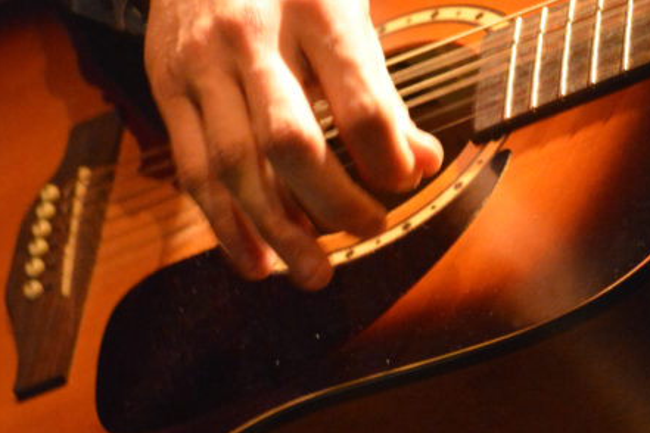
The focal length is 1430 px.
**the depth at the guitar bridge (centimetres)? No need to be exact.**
79 centimetres from the camera.

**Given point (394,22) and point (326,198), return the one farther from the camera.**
It would be point (394,22).

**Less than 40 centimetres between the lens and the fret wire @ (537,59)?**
no

